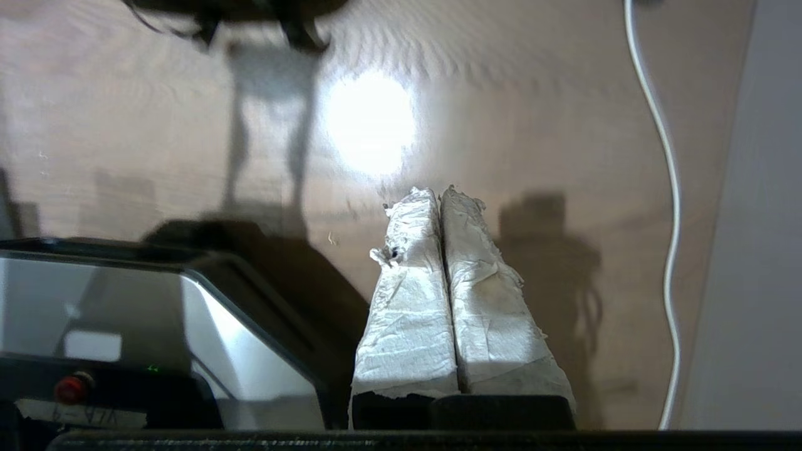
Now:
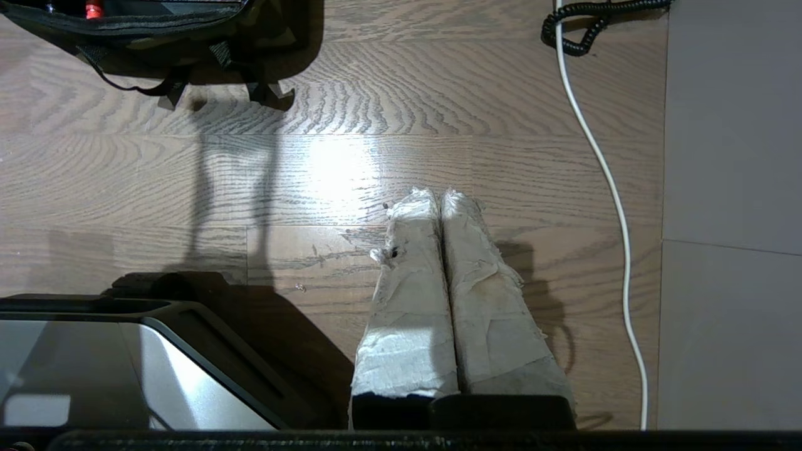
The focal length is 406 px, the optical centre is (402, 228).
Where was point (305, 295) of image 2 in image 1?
[338, 249]
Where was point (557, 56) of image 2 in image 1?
[624, 6]
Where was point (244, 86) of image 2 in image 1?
[279, 25]
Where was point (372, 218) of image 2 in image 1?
[407, 176]
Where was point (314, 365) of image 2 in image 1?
[343, 316]
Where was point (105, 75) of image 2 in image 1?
[140, 15]
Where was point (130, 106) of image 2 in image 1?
[165, 48]
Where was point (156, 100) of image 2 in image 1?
[190, 42]
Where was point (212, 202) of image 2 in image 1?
[247, 151]
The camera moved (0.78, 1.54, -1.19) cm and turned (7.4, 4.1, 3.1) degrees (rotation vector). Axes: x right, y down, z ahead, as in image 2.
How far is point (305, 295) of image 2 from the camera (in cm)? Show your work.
Match in image 1: (338, 249)
Lens distortion: small
Without the rotation = (338, 249) rotated by (-7.4, -4.1, -3.1) degrees = (309, 307)
Shift in y = 307 - 295 = 12 px
Pixels from centre = 307 - 228 = 79 px
Depth = (focal length * move down - pixels from centre * move ahead) / shift = (406 * 1.54 - 79 * (-1.19)) / 12 = (625.24 - (-94.01)) / 12 = 719.25 / 12 = 59.9 cm
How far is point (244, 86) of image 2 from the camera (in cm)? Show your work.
Match in image 1: (279, 25)
Lens distortion: small
Without the rotation = (279, 25) rotated by (-7.4, -4.1, -3.1) degrees = (245, 90)
Shift in y = 90 - 86 = 4 px, too small to triangulate
Estimated depth: about 57.8 cm
